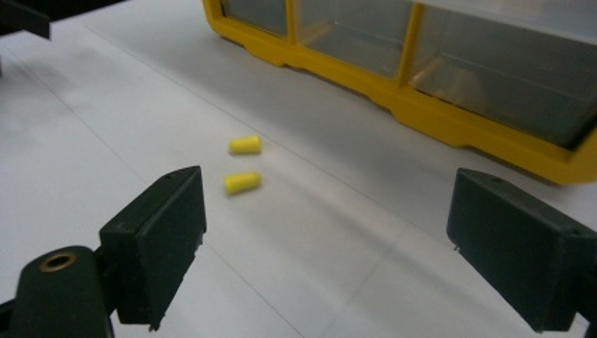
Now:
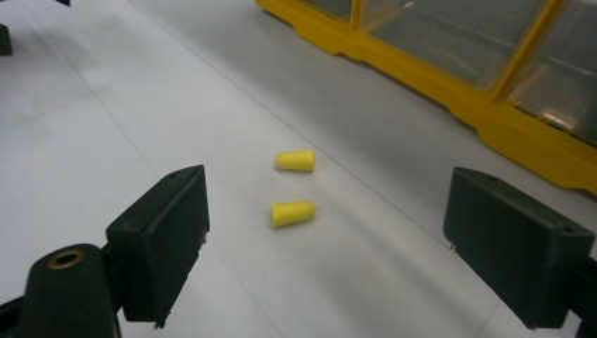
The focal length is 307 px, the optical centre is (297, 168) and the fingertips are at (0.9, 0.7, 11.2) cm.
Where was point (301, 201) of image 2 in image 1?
[249, 172]
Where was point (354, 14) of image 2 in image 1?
[290, 31]
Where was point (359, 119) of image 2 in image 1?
[299, 112]
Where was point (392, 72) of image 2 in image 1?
[325, 75]
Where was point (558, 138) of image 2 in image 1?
[448, 109]
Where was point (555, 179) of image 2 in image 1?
[450, 141]
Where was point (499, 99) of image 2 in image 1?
[403, 84]
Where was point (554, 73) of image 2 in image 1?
[446, 65]
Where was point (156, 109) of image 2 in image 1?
[128, 117]
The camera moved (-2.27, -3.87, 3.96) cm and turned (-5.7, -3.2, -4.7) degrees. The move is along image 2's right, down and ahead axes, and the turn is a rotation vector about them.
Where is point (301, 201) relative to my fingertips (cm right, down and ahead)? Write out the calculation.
Same point in image 1: (249, 172)
Lens distortion: small
Corrected for the turn = (249, 172) rotated by (5.7, 3.2, 4.7) degrees = (267, 138)
Disparity in y = 138 - 201 = -63 px
Pixels from centre = 138 - 168 = -30 px
Depth = (focal length * move down - pixels from centre * move ahead) / disparity = (307 * (-3.87) - (-30) * 3.96) / (-63) = (-1188.09 - (-118.8)) / (-63) = -1069.29 / (-63) = 17.0 cm
Right of the camera = (x - centre x) * depth / focal length = (301 - 297) * 17.0 / 307 = 0.2 cm
Down from the camera = (y - centre y) * depth / focal length = (201 - 168) * 17.0 / 307 = 1.8 cm
From the fingertips = (right, down, depth) - fingertips = (0.2, 1.8, 17.0) - (0.9, 0.7, 11.2) = (-0.7, 1.1, 5.8) cm
Between the fingers? no
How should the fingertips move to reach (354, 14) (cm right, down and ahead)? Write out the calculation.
Same point in image 1: (290, 31)
Lens distortion: small
Corrected for the turn = (290, 31) rotated by (5.7, 3.2, 4.7) degrees = (320, -7)
Disparity in x = 320 - 354 = -34 px
Pixels from centre = 320 - 297 = 23 px
Depth = (focal length * move right - pixels from centre * move ahead) / disparity = (307 * (-2.27) - 23 * 3.96) / (-34) = (-696.89 - 91.08) / (-34) = -787.97 / (-34) = 23.2 cm
Right of the camera = (x - centre x) * depth / focal length = (354 - 297) * 23.2 / 307 = 4.3 cm
Down from the camera = (y - centre y) * depth / focal length = (14 - 168) * 23.2 / 307 = -11.6 cm
From the fingertips = (right, down, depth) - fingertips = (4.3, -11.6, 23.2) - (0.9, 0.7, 11.2) = (3.4, -12.3, 12.0) cm
Between the fingers? no
